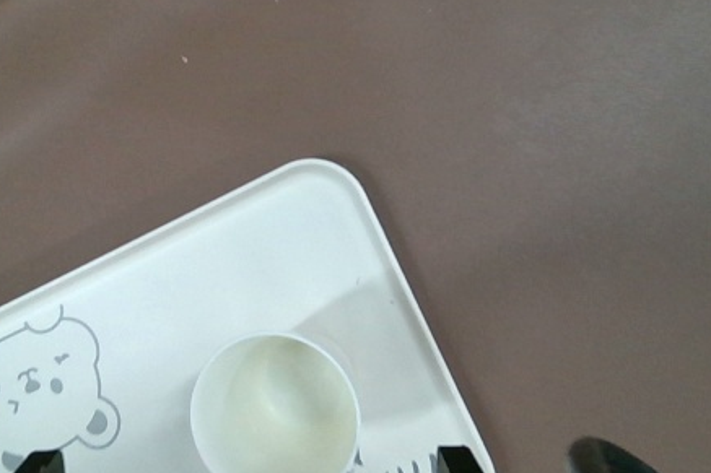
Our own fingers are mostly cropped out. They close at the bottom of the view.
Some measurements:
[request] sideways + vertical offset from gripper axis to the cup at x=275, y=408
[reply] Right 0.003 m and down 0.066 m.
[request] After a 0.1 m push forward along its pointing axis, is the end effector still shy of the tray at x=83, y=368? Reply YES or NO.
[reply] YES.
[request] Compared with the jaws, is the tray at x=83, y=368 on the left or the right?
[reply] Left.
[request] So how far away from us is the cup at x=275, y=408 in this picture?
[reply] About 0.361 m.
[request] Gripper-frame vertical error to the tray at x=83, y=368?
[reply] Down 0.051 m.
